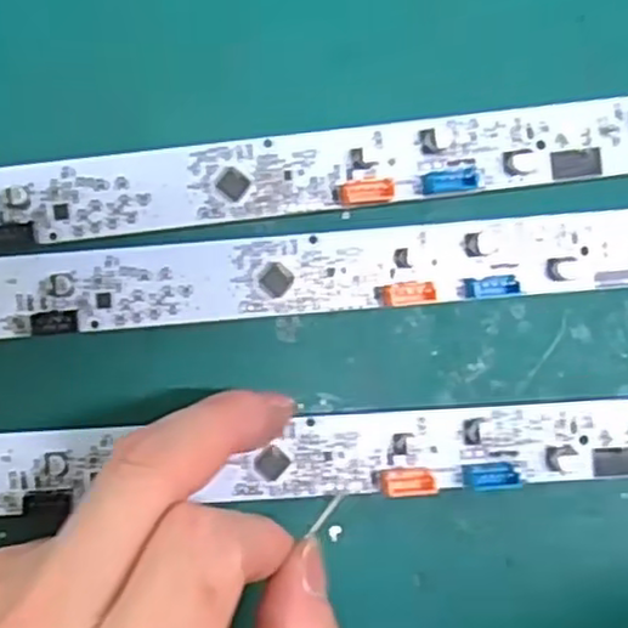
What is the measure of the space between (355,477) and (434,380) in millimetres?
38

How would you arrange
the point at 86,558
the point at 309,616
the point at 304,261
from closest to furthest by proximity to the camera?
the point at 86,558
the point at 309,616
the point at 304,261

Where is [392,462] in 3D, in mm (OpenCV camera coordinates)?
(21, 40, 221)

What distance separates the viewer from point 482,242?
9.00 inches

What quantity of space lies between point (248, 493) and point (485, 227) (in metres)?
0.097

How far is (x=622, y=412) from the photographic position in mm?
234

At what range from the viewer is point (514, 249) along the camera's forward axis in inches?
9.05

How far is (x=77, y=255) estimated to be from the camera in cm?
20.7

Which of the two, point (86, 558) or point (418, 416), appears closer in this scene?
point (86, 558)

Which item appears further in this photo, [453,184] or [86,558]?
[453,184]

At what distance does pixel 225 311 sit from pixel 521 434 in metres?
0.087

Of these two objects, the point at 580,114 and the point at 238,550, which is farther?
the point at 580,114

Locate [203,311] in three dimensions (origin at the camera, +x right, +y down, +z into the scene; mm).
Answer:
(-30, -1, 215)

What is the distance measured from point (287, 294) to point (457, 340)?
53 millimetres

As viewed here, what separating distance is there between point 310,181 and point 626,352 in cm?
10.5

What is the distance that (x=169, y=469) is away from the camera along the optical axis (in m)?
0.175

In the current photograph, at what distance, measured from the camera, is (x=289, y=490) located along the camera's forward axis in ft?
0.707

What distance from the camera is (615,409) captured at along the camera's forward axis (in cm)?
23.4

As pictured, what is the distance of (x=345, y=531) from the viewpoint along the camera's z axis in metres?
0.229

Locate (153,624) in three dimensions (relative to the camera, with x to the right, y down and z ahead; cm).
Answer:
(-3.1, 6.0, 15.3)

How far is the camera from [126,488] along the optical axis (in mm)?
170

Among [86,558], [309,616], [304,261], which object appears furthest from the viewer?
[304,261]

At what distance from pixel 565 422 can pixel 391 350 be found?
0.050 m
